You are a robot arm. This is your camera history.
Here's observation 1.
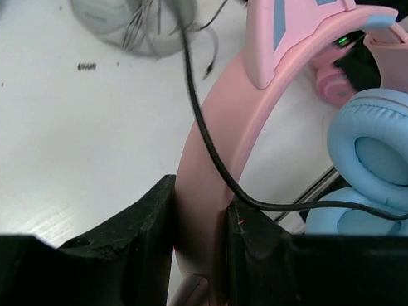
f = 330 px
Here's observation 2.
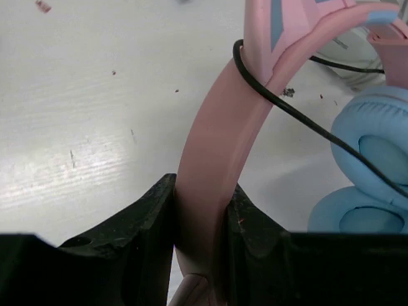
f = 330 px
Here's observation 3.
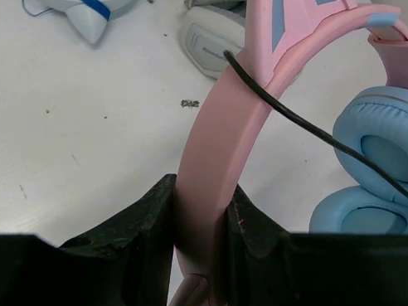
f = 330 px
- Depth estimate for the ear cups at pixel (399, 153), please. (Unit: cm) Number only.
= 18.8
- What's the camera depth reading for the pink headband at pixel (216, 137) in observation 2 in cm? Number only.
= 10.7
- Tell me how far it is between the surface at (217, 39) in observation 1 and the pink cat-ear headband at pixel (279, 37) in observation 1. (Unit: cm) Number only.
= 54.5
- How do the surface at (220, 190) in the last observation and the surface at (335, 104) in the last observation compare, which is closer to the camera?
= surface at (220, 190) in the last observation
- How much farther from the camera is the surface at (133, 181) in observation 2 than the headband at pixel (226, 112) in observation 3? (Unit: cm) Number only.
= 23.5
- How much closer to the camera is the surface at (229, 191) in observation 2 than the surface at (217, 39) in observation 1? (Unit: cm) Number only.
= 50.9
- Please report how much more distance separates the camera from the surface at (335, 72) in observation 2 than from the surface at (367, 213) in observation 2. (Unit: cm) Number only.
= 13.5
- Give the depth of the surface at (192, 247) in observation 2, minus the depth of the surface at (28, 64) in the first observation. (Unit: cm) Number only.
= -37.5
